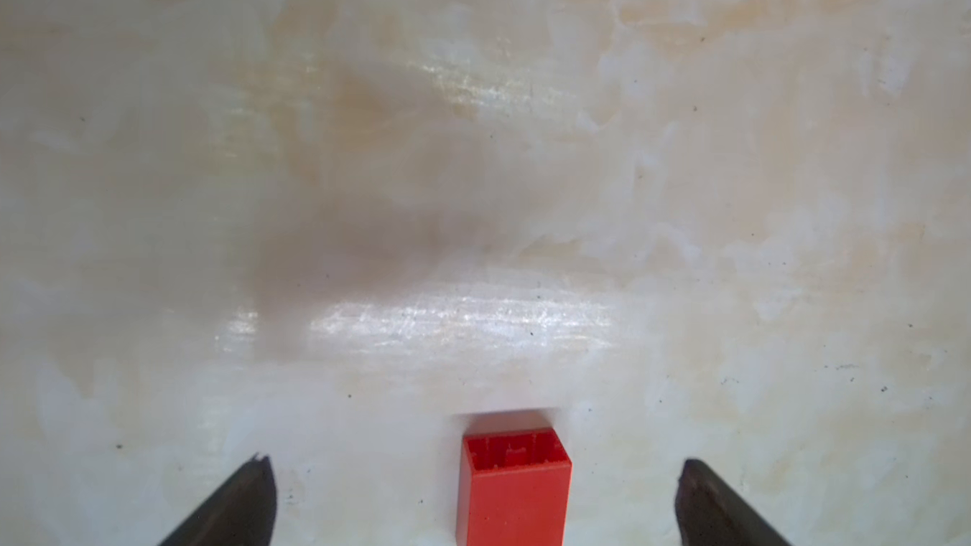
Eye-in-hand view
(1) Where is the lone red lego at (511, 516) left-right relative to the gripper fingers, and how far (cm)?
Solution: right 1.2 centimetres
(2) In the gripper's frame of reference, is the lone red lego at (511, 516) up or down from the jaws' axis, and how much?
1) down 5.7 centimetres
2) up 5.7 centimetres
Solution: 1
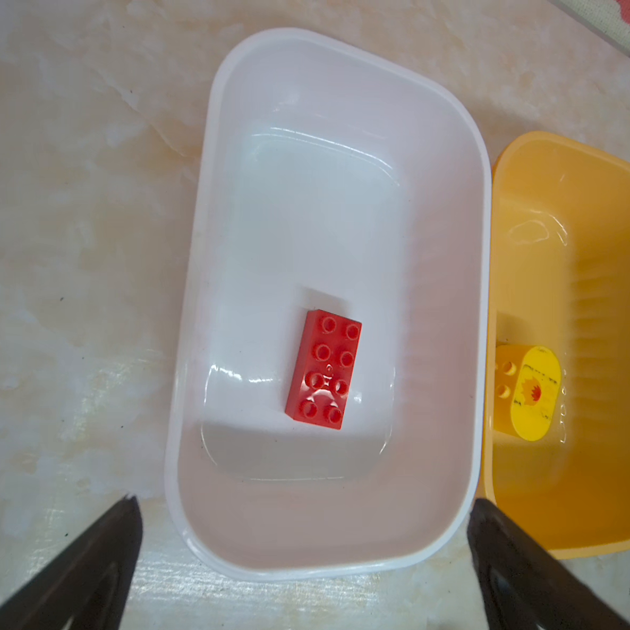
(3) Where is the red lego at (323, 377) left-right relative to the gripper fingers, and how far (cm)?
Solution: right 1.4 centimetres
